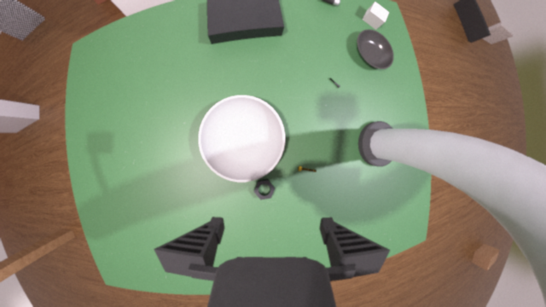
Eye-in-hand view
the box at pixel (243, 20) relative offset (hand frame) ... left: 5.1 cm, up: 22.4 cm, forward: 23.8 cm
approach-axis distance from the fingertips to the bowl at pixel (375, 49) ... 29.1 cm
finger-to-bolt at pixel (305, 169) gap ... 21.0 cm
